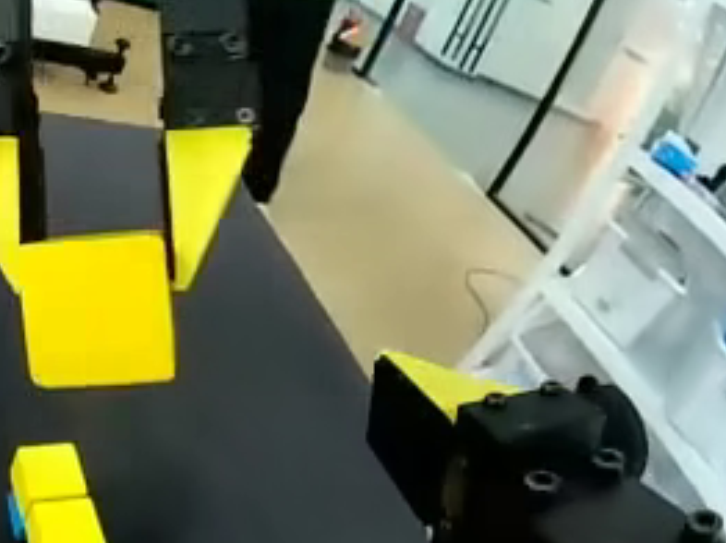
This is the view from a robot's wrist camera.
Determine whether pixel 223,458 or pixel 403,303 is closer to the camera.
Answer:
pixel 223,458
For this image, determine the depth of pixel 505,342. Report lengths in meters.
Answer:
1.70 metres
Give me the range from the camera to pixel 303,198. Report lengths in meters.
Answer:
2.43 metres
Checking: how far is pixel 286,538 from pixel 403,303, in meters?
Answer:
1.83 metres
Of pixel 547,355 and pixel 677,26, which is a longer way from the camera?
Answer:
pixel 677,26
Estimate the camera's range to pixel 286,538. Report lengths in meters.
Answer:
0.40 metres
